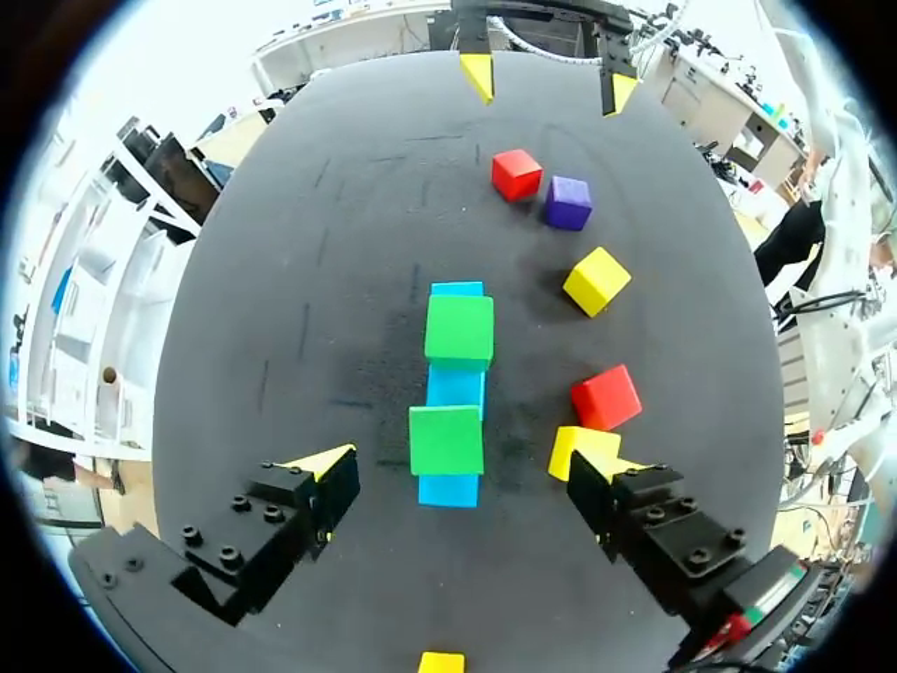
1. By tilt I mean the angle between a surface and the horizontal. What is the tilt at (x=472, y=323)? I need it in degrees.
1
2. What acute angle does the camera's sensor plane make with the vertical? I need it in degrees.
72
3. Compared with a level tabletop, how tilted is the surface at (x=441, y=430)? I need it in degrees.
1
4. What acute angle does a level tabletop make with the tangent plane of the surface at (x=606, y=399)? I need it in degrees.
2
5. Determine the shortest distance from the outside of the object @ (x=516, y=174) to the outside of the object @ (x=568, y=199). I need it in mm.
12
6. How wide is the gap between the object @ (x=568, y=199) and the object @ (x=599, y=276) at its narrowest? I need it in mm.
36
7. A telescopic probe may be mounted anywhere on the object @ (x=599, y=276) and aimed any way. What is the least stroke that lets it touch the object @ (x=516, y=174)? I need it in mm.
81
